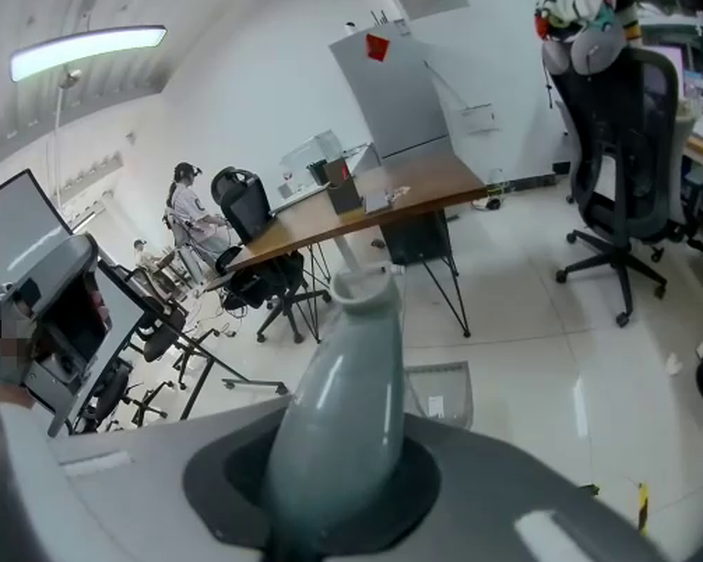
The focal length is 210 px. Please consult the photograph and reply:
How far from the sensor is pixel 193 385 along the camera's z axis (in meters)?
1.437

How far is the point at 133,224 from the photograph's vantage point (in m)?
3.028

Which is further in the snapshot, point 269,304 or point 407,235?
point 269,304

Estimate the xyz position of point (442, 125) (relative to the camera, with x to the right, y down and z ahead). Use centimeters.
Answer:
(66.6, -109.1, 127.4)

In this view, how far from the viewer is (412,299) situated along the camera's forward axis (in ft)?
4.292

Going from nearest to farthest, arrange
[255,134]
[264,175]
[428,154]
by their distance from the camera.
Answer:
[428,154], [255,134], [264,175]

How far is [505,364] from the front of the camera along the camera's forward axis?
806 millimetres

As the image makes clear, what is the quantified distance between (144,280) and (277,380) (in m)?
1.652

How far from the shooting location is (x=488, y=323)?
985mm

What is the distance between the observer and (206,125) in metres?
1.806

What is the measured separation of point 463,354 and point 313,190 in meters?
1.158

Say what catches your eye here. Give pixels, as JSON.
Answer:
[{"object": "grey-green handle", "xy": [340, 407]}]

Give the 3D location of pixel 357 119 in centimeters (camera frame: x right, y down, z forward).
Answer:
(9.3, -152.0, 173.6)

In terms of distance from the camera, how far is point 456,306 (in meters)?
1.135

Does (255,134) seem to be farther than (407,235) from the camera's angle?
Yes

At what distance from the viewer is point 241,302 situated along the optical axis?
1.256 m

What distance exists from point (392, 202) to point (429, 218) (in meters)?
0.820

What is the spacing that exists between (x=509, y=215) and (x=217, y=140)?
3089 millimetres
